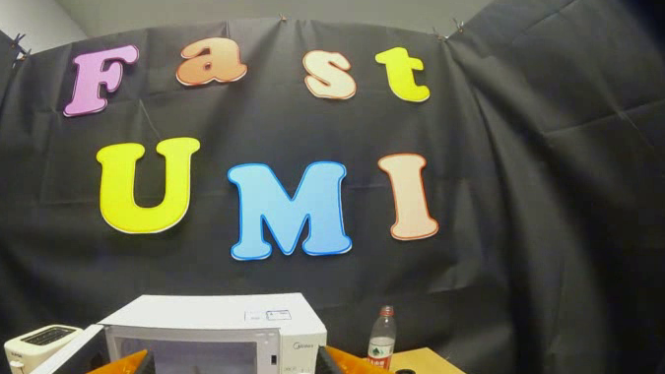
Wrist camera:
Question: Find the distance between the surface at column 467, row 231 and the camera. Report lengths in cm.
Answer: 97.4 cm

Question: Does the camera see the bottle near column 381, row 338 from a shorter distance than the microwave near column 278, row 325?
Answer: no

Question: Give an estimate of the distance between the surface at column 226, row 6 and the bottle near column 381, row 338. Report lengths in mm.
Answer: 2477 mm

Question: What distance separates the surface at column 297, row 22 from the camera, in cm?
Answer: 108.5 cm

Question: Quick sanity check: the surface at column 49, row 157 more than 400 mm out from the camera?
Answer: yes

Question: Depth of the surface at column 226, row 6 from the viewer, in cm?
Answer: 194.0 cm

